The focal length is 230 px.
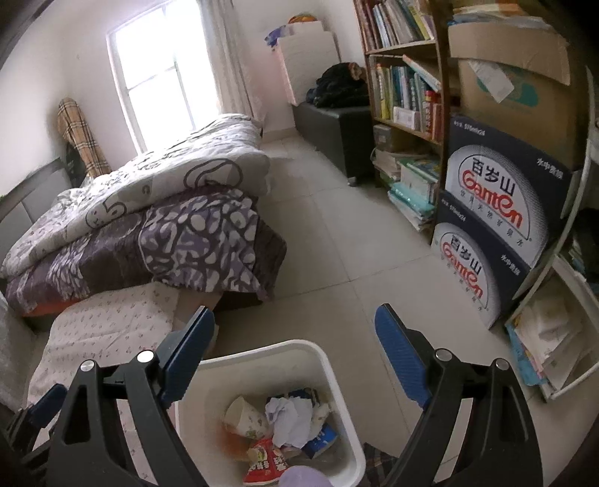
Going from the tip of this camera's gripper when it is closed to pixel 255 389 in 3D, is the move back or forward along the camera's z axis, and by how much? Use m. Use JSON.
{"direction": "forward", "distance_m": 0.231}

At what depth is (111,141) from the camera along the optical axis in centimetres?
181.4

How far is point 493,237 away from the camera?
1.278 ft

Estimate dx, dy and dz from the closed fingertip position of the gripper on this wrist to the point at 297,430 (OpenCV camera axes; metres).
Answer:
(0.003, 0.263, 0.165)

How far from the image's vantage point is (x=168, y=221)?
1.503ft

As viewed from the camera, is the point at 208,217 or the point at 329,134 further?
the point at 329,134

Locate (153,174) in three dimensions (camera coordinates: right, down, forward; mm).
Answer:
(-382, -200, 518)

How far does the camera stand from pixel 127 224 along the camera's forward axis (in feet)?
1.654

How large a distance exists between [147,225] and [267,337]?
0.426m

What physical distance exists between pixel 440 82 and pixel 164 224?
77.4 centimetres

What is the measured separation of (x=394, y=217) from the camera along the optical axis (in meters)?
0.881

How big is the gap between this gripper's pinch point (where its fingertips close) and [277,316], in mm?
538

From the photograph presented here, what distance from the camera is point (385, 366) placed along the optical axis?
0.466 metres

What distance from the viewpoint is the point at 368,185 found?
1110 mm

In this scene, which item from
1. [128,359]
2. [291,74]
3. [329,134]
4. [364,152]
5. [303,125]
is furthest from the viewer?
[303,125]

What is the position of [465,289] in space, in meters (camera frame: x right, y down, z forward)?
(0.500, 0.119, 0.532)

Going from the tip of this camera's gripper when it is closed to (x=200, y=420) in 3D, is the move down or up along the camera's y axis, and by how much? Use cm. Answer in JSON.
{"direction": "down", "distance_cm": 22.9}

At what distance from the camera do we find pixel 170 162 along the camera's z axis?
56.1 cm

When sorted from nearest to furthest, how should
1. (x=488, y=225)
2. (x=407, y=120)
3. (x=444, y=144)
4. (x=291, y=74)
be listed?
1. (x=488, y=225)
2. (x=444, y=144)
3. (x=407, y=120)
4. (x=291, y=74)

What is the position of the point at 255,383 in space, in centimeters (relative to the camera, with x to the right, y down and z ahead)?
(-6.7, 22.8, 34.0)

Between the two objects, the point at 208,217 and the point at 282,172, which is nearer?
the point at 208,217

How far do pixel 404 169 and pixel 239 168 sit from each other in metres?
0.582

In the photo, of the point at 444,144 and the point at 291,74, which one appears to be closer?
the point at 444,144

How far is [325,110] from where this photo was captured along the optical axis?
1.061m

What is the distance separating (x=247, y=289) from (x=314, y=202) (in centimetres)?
71.1

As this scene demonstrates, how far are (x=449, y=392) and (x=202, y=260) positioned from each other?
0.472m

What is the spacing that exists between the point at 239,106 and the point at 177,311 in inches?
83.42
